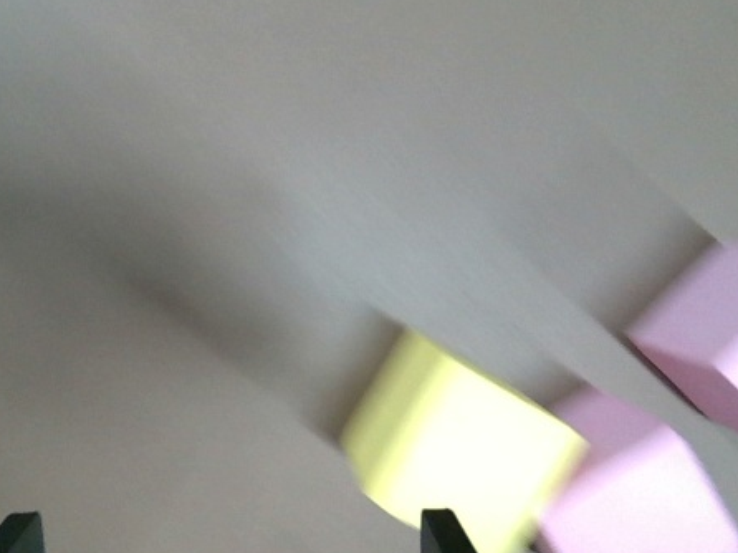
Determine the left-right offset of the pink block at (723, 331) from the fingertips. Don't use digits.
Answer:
right: seven inches
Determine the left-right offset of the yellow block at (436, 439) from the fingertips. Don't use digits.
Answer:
right: three inches
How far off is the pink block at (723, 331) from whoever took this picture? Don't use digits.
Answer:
ten inches
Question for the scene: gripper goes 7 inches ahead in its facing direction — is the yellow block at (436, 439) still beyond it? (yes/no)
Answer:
no
